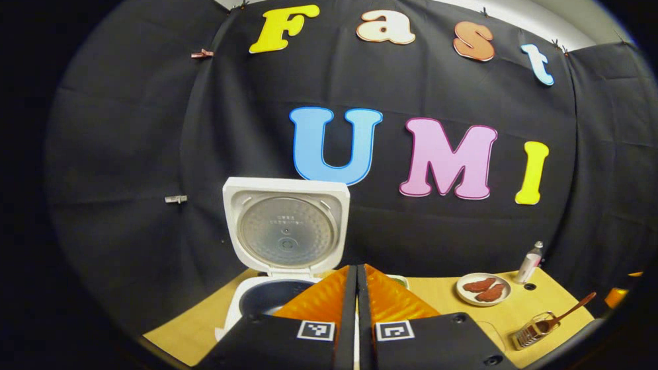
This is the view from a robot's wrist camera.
Need depth of the spot at pixel (x=250, y=111) from the camera.
[A] 201 millimeters [B] 392 millimeters [C] 762 millimeters [D] 103 millimeters
Answer:
C
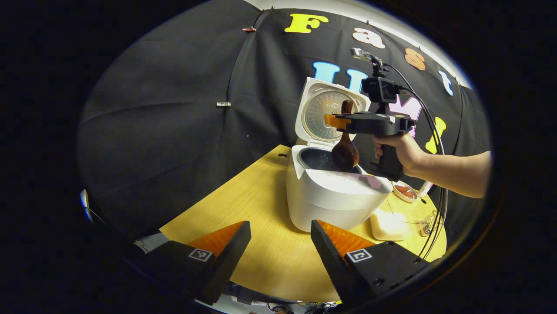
Need depth of the spot at pixel (x=364, y=183) from the camera.
[A] 125 millimeters [B] 67 millimeters [C] 232 millimeters [D] 433 millimeters
Answer:
C
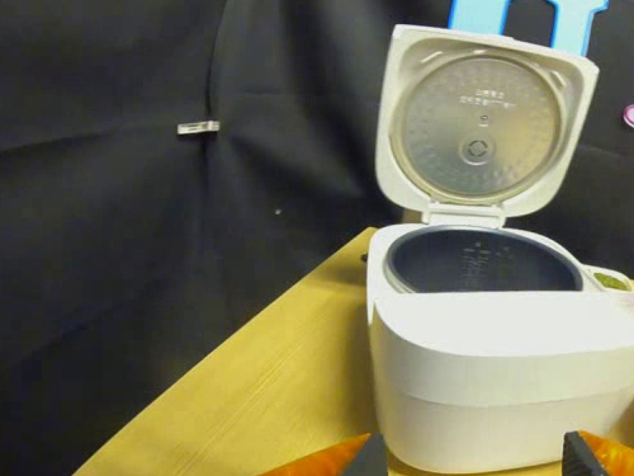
Need depth of the spot at pixel (x=407, y=132) from the camera.
[A] 1824 millimeters [B] 892 millimeters [C] 436 millimeters [D] 3731 millimeters
Answer:
C
